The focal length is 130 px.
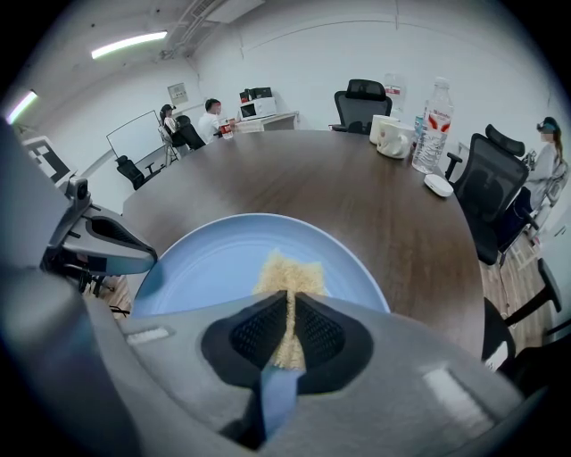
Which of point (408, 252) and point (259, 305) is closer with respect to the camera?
point (259, 305)

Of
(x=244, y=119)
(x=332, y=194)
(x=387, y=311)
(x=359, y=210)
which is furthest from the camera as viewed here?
(x=244, y=119)

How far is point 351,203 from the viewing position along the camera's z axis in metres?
0.201

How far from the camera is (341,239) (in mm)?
160

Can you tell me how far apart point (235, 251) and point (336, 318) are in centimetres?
13.5

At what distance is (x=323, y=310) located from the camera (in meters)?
0.072

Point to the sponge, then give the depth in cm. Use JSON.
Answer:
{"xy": [288, 272], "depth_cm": 12.2}

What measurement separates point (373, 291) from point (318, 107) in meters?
2.786

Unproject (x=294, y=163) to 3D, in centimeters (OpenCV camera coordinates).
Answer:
(1.8, -15.3, 32.3)

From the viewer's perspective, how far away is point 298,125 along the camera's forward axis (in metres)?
2.273

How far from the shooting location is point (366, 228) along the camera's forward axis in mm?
165

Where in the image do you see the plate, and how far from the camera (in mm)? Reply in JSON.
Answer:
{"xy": [215, 260], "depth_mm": 155}

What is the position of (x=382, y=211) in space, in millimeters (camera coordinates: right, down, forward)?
(145, -21, 182)

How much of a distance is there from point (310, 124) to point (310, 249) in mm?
2785

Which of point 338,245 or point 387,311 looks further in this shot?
point 338,245

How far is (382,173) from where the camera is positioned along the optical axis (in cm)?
25.2

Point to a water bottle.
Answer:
[433,111]

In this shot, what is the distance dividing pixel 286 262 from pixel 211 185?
305 millimetres

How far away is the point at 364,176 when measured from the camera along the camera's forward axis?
251mm

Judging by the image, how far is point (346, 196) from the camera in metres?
0.213
